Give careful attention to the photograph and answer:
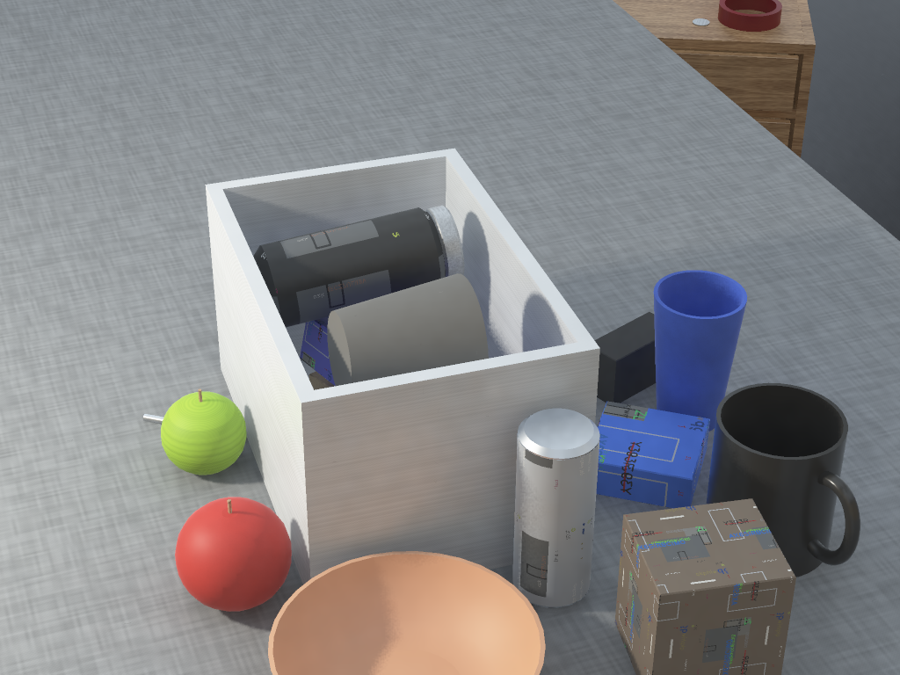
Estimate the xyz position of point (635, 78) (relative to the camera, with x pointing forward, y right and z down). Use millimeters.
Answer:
(1852, 203, -284)

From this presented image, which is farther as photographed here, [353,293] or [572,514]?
[353,293]

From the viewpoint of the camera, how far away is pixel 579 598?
113.9 centimetres

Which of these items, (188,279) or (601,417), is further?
(188,279)

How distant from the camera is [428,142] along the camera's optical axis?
1.72 m

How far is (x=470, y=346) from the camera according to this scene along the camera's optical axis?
110.9 cm

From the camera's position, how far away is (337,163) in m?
1.68

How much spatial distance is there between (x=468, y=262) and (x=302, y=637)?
14.25 inches

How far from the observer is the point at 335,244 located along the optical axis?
123.3 centimetres

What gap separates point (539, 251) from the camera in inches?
60.52

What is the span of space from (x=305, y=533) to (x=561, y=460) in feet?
0.59

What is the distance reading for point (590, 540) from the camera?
1120 millimetres

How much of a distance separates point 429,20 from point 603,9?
0.21 m

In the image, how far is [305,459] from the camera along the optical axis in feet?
3.51

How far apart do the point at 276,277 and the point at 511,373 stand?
8.74 inches

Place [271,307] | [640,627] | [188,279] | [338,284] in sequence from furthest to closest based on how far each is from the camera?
[188,279]
[338,284]
[271,307]
[640,627]

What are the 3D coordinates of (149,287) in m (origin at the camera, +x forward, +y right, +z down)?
(1.482, -0.264, -0.044)

